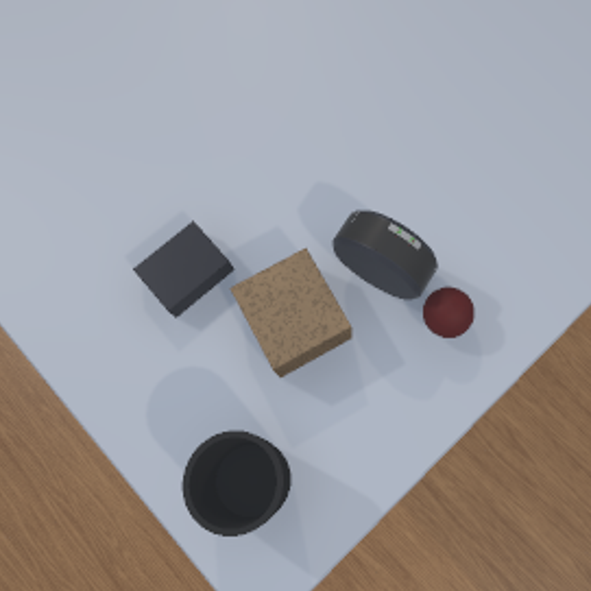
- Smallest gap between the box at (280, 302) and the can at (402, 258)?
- 0.8 in
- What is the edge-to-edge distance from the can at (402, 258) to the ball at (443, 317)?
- 0.3 in
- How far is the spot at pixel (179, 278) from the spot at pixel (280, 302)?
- 3.7 in
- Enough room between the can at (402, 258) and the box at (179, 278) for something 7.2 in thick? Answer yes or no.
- no
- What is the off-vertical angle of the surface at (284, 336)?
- 90 degrees
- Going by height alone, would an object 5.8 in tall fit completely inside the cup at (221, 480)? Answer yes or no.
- no
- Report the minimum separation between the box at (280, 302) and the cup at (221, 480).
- 2.0 in
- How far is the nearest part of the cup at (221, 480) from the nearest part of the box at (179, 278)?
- 4.7 in
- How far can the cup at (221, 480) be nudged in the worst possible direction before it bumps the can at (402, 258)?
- 6.1 in
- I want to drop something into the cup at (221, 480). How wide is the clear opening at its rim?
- 2.4 in
